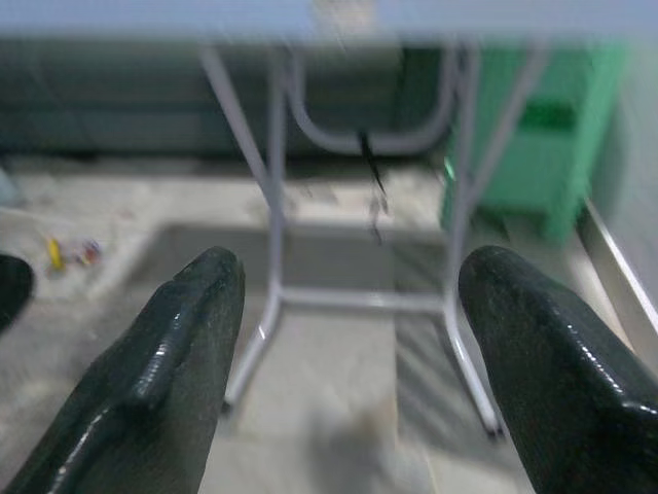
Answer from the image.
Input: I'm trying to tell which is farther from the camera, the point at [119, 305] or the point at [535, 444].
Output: the point at [119, 305]
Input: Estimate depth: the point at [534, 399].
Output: approx. 0.070 m
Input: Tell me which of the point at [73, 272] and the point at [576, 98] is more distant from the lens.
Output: the point at [73, 272]
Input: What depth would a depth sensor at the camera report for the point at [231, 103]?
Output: approx. 0.621 m
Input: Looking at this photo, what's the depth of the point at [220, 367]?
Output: approx. 0.081 m
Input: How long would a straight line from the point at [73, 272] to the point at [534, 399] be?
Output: approx. 1.273 m
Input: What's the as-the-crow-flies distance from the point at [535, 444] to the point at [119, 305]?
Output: approx. 1.103 m
